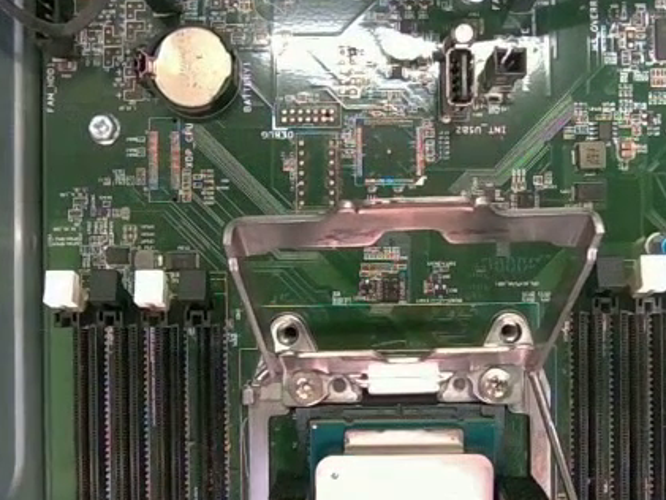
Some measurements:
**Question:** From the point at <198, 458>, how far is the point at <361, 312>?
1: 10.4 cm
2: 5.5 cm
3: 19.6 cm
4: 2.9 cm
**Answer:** 2

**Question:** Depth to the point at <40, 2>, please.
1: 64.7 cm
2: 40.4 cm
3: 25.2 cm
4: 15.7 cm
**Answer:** 4

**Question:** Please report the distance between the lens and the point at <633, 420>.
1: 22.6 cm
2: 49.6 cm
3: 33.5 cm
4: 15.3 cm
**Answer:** 4

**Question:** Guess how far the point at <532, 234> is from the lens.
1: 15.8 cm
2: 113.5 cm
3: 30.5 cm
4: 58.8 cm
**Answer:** 1

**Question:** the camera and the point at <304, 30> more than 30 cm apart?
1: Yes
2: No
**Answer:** 2

